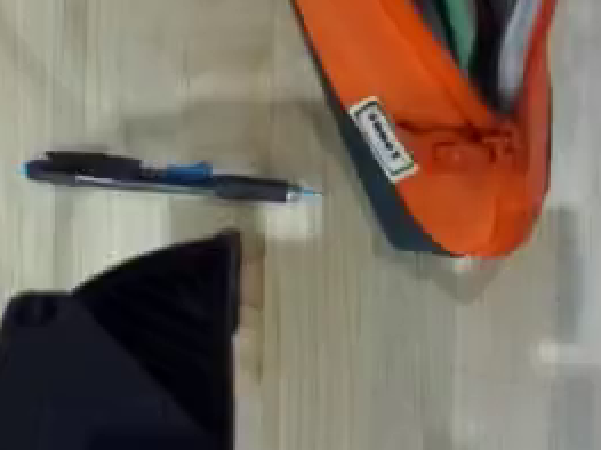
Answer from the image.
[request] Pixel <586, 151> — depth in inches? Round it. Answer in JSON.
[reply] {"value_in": 16}
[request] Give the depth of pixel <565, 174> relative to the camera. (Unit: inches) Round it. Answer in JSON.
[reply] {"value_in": 16}
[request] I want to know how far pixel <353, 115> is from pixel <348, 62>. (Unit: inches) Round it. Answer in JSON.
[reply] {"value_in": 1}
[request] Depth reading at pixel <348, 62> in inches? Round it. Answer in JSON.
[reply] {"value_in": 14}
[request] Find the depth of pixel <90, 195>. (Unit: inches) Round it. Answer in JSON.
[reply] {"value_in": 16}
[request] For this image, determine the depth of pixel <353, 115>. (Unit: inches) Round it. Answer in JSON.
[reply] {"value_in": 14}
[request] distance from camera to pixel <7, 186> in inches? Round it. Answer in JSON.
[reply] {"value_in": 16}
